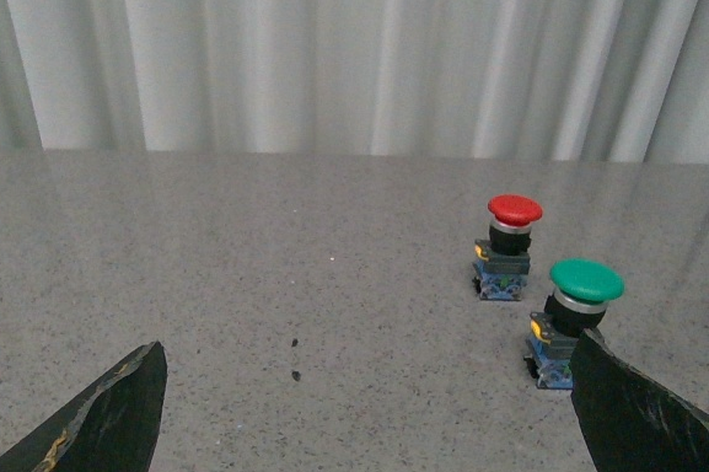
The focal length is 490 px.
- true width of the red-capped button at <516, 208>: 3.6 centimeters
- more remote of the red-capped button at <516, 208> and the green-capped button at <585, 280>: the red-capped button
